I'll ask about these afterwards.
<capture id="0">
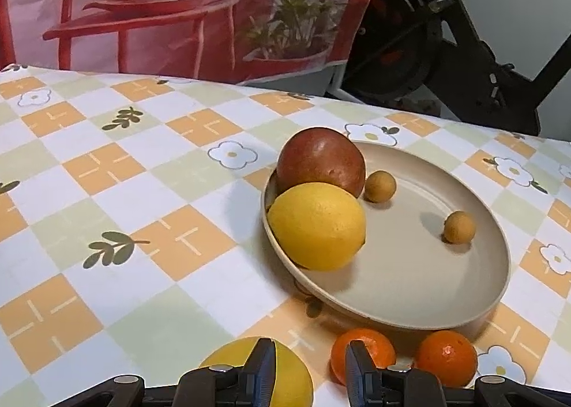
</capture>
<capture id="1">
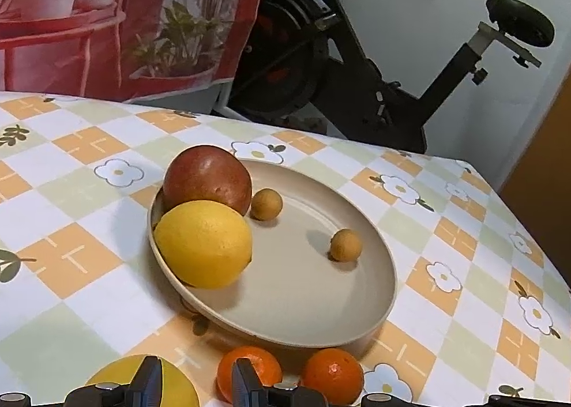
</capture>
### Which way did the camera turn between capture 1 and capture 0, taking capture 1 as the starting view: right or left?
left

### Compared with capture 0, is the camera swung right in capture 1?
yes

